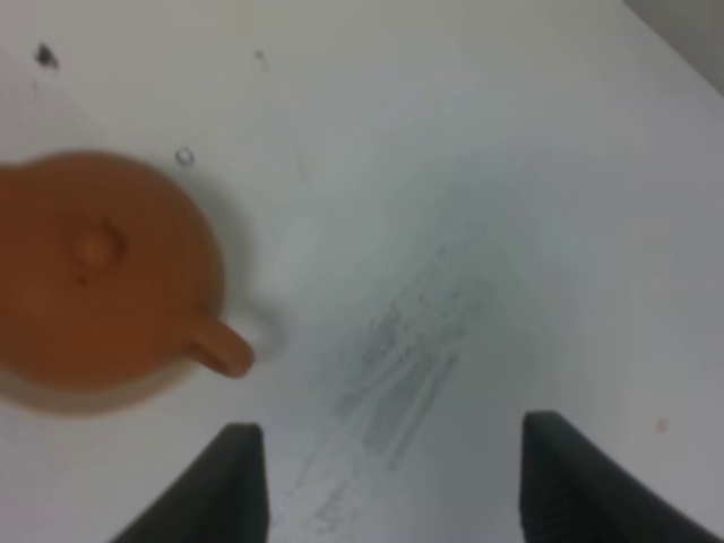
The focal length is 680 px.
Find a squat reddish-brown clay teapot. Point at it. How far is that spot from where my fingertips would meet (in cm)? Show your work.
Where the fingertips would meet: pixel (386, 450), depth ≈ 12.0 cm
Squat reddish-brown clay teapot: pixel (111, 270), depth ≈ 22.1 cm
Ahead = object depth − fingertip depth = 22.1 − 12.0 = 10.1 cm
Right of the fingertips ≈ -8.5 cm
Down from the fingertips ≈ -3.2 cm
Total distance = √(ahead² + right² + down²) = √(10.1² + (-8.5)² + (-3.2)²) = 13.6 cm
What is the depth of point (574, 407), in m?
0.363
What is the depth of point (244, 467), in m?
0.101
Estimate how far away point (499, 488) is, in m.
0.337
